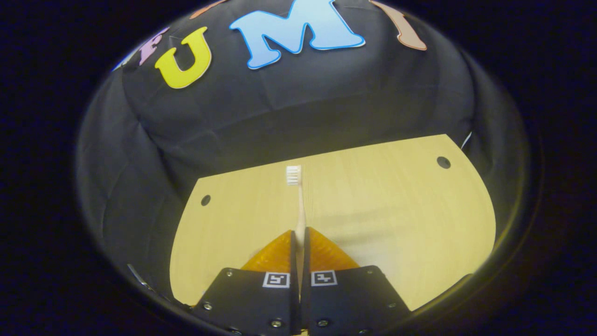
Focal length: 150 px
depth from camera for the surface at 354,76
In inches, please.
12.3 inches

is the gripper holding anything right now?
yes, it's holding a toothbrush upright between its fingers.

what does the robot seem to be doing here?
picking up or moving a toothbrush

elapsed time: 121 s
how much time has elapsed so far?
121 seconds

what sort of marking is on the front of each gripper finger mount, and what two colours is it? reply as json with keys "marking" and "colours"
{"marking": "square fiducial tag", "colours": ["black", "white"]}

